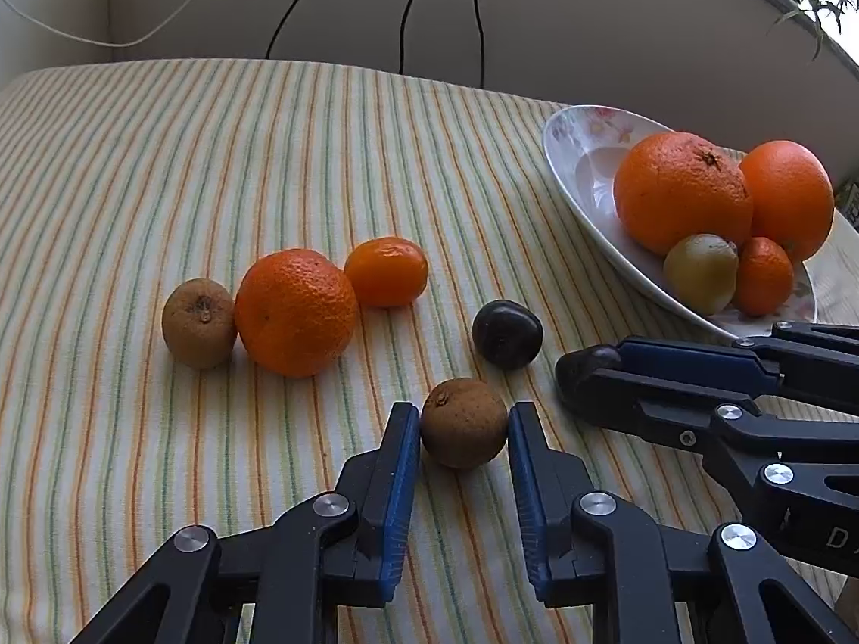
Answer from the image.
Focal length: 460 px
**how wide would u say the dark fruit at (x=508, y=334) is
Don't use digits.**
Twenty-five millimetres.

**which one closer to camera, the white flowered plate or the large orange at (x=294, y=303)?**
The large orange.

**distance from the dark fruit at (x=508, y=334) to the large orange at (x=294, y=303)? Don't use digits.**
Sixty-nine millimetres.

